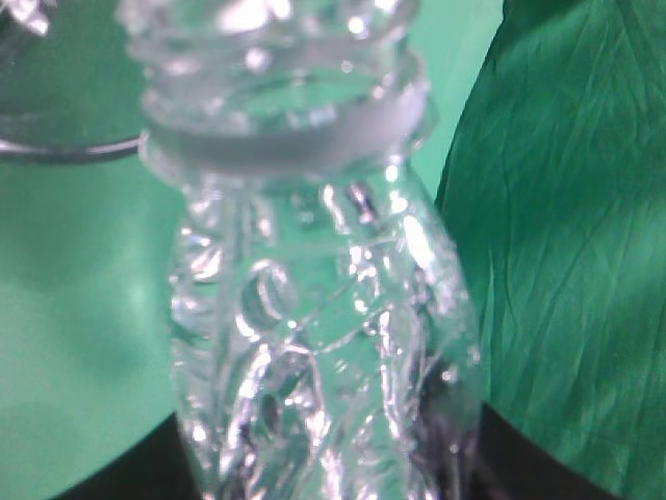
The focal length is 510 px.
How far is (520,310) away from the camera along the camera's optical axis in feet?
1.229

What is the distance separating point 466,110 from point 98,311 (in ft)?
1.176

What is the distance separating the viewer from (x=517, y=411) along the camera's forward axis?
357 millimetres

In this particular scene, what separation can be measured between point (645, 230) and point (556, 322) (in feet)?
0.301

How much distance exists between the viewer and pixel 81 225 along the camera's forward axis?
0.165m

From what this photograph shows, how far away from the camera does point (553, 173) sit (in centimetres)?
40.1

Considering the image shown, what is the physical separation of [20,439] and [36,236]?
0.062 meters

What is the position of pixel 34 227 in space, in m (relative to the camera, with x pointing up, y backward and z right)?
(0.001, -0.153, -0.089)

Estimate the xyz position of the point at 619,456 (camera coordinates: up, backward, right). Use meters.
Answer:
(-0.145, -0.331, 0.183)

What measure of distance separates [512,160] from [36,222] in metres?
0.356

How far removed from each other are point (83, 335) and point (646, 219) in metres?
0.369

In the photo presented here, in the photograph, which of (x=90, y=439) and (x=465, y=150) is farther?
(x=465, y=150)

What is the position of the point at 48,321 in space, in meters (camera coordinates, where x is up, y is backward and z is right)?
(-0.028, -0.160, -0.089)

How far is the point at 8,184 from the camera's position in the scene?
0.475 feet

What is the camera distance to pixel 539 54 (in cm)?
44.4

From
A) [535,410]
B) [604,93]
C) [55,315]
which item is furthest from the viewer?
[604,93]

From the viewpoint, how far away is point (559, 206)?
1.272 feet

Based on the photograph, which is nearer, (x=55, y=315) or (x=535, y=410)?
(x=55, y=315)

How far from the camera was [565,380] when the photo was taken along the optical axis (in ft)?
1.158

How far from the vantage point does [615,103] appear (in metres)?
0.412

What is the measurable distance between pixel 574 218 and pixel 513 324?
9.1 cm

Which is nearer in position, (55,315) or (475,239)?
(55,315)

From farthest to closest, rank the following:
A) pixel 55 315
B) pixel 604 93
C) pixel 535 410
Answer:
pixel 604 93
pixel 535 410
pixel 55 315
